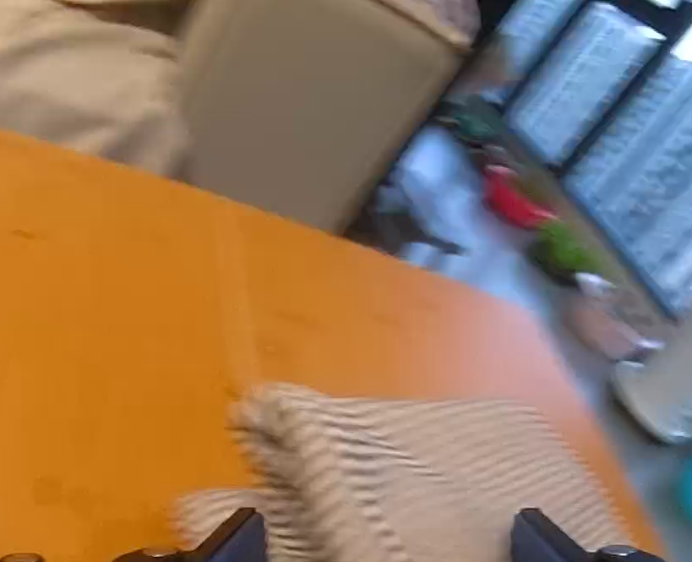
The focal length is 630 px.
### Could you estimate how far the surface at column 72, row 318 is from the camera? Roughly is fine. Don't use digits.
Two hundred thirty-four millimetres.

### What's the depth of the surface at column 460, row 384 in this frame? Roughly is fine. Don't use digits.
Three hundred fifty-two millimetres.

### How much is the distance from the surface at column 2, row 533 to the surface at column 521, row 122? Roughly is fine. Don't use digits.
Three thousand five hundred eighty-two millimetres.

